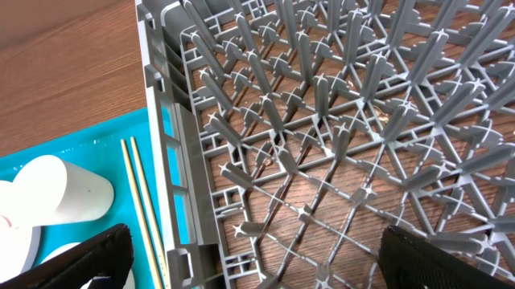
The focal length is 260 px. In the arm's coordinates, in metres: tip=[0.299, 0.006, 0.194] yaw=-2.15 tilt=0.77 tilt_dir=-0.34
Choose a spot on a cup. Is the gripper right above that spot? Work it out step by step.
Cup: at (68, 193)
Going straight down, the gripper lands at: (298, 231)
Offset right in the image ≈ -0.234 m
Offset up in the image ≈ 0.037 m
Image right, in the arm's axes = (cos(yaw), sin(yaw)) = (cos(-2.15), sin(-2.15)) = (-0.547, -0.837)
Image up, in the arm's axes = (-sin(yaw), cos(yaw)) = (0.837, -0.547)
Move = offset right · image right + offset up · image up = -0.234 · (-0.547, -0.837) + 0.037 · (0.837, -0.547) = (0.159, 0.176) m
Target = tip + move = (0.299, 0.006) + (0.159, 0.176) = (0.458, 0.182) m
Length of the move = √(0.159² + 0.176²) = 0.237 m
Lined up (within 0.02 m)? 0.237 ≥ 0.02, so no
